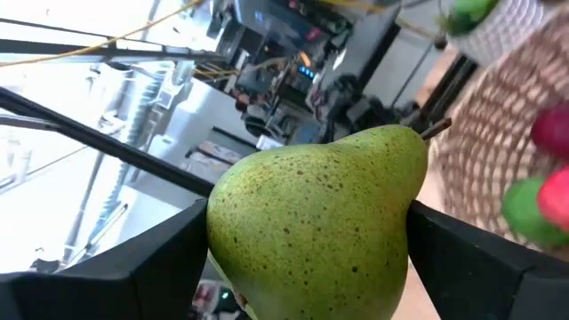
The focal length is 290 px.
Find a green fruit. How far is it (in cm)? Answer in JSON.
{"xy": [308, 204], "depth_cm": 8.3}
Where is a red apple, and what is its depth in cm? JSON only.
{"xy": [554, 191], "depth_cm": 29.4}
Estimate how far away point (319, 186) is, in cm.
8.5
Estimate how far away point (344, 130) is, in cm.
63.0
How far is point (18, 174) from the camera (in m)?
2.95
